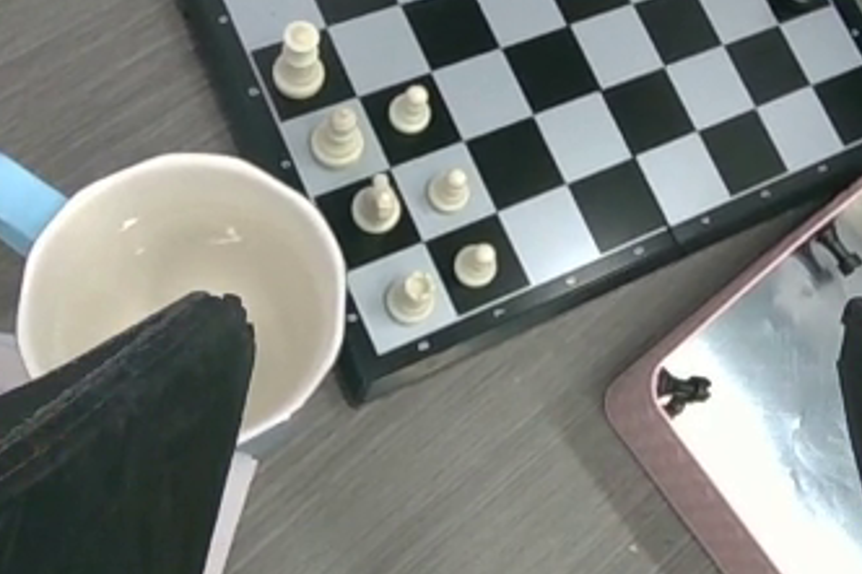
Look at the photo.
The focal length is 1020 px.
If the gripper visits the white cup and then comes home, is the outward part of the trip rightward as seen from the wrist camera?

no

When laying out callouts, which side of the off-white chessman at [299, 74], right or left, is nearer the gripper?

right

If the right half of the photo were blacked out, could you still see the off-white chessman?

yes

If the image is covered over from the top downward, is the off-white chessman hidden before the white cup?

yes

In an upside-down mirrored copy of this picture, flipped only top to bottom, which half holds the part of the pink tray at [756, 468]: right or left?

right

